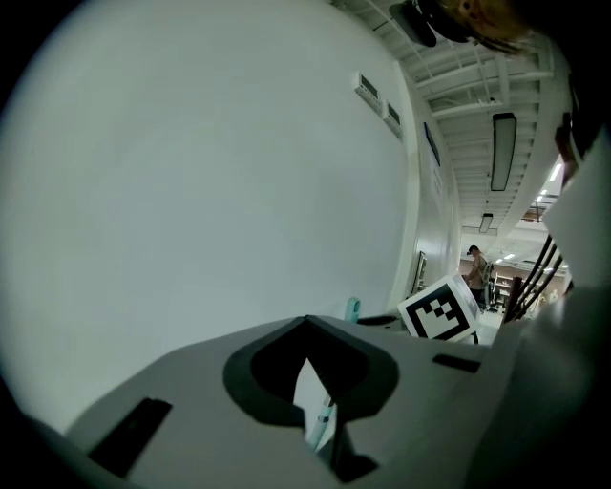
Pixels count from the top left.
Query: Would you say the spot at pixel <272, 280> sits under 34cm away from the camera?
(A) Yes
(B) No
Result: A
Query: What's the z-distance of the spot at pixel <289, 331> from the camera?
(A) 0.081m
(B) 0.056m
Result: A
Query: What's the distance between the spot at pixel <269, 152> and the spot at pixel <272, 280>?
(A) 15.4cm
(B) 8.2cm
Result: A
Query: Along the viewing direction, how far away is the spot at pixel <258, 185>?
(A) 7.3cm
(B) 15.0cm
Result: B
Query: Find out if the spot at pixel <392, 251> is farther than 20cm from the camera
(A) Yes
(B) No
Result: A
